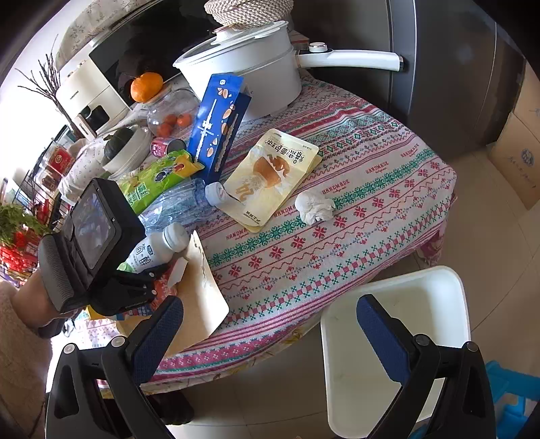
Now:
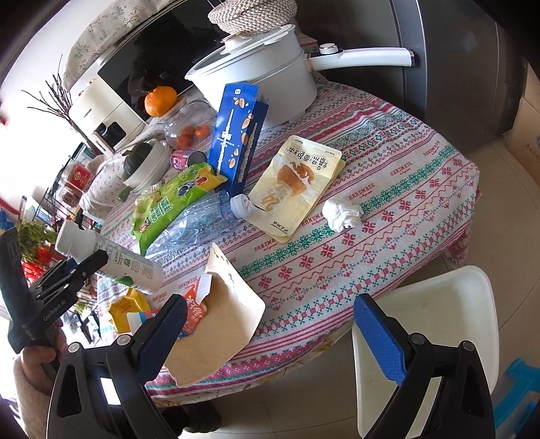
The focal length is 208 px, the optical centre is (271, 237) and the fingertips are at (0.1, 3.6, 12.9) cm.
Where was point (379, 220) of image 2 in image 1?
[351, 215]
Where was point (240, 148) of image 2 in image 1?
[219, 138]
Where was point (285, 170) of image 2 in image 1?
[262, 161]
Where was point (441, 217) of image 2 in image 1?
[414, 216]
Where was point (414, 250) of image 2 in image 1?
[385, 246]
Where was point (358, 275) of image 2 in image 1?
[327, 267]
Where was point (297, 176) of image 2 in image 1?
[272, 168]
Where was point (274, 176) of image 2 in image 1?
[250, 167]
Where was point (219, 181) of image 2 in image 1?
[196, 168]
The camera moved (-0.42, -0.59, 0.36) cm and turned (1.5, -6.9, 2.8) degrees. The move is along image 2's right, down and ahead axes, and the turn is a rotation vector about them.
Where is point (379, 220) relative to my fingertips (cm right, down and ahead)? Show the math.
Match in image 1: (351, 215)
Lens distortion: too large to triangulate
Estimated depth ≈ 22.2 cm
Right of the camera ≈ 12.8 cm
Down from the camera ≈ -2.0 cm
Offset = (right, down, depth) − fingertips = (12.8, -2.0, 22.2) − (0.1, 3.6, 12.9) = (12.7, -5.6, 9.3) cm
Between the fingers? no
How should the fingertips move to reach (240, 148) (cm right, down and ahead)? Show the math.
Match in image 1: (219, 138)
Lens distortion: too large to triangulate
Estimated depth ≈ 27.5 cm
Right of the camera ≈ -4.4 cm
Down from the camera ≈ -12.6 cm
Offset = (right, down, depth) − fingertips = (-4.4, -12.6, 27.5) − (0.1, 3.6, 12.9) = (-4.5, -16.2, 14.6) cm
Between the fingers? no
